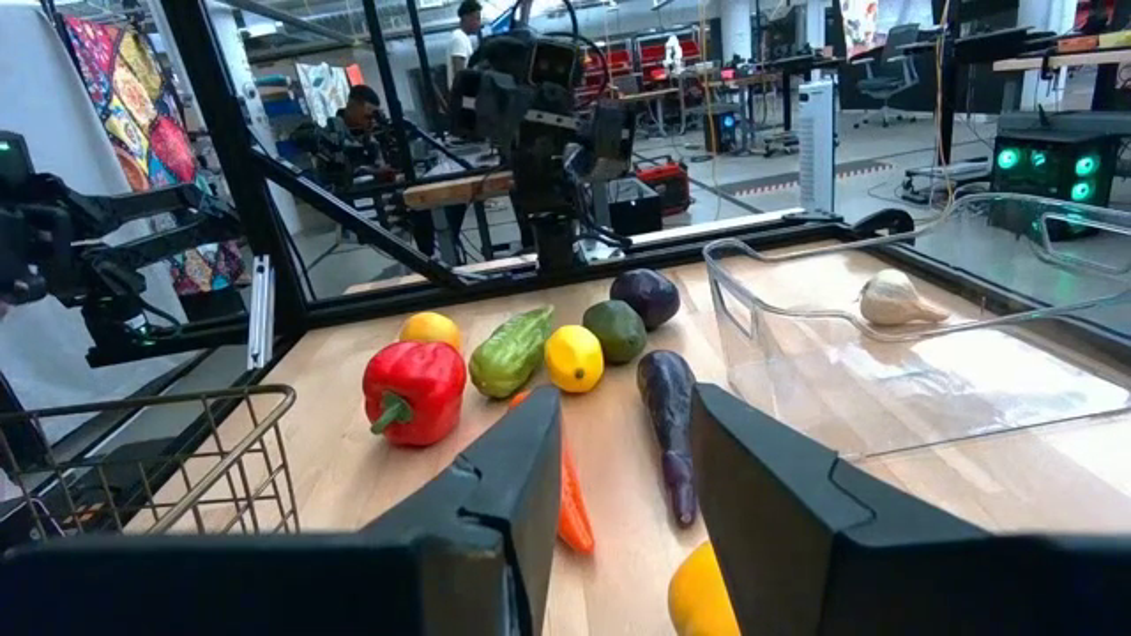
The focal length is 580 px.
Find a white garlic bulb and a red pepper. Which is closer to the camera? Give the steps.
White garlic bulb: pixel (893, 306), depth ~ 47.9 cm
Red pepper: pixel (414, 380), depth ~ 41.6 cm
Depths: 41.6 < 47.9
Closer: red pepper
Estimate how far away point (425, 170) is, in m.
2.339
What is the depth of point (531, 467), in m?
0.072
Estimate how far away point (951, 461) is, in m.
0.332
